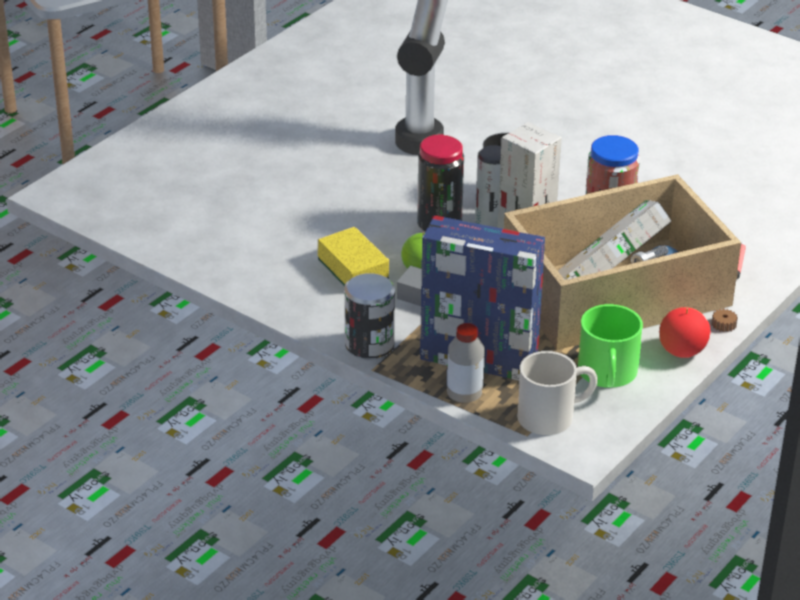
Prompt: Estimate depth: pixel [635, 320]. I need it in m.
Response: 2.92

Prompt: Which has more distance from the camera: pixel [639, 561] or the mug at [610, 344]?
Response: pixel [639, 561]

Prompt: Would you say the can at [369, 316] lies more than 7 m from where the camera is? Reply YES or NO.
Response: NO

